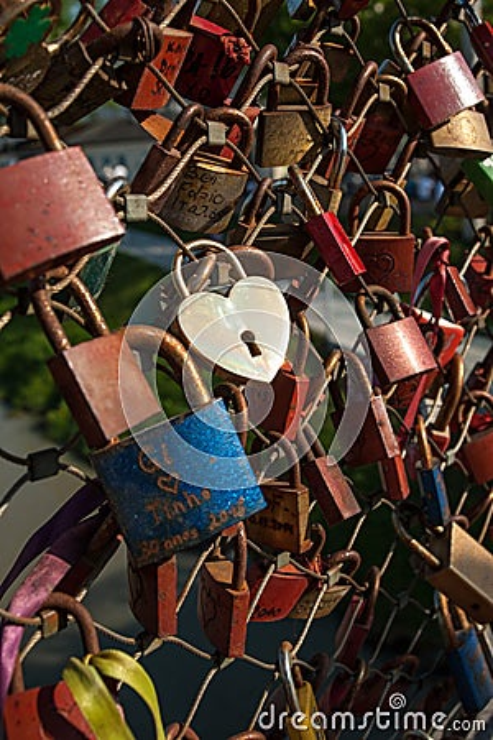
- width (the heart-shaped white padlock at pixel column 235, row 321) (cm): 3.5
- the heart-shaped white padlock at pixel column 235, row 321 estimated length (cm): 5.3
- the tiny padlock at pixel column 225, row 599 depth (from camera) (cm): 61.1
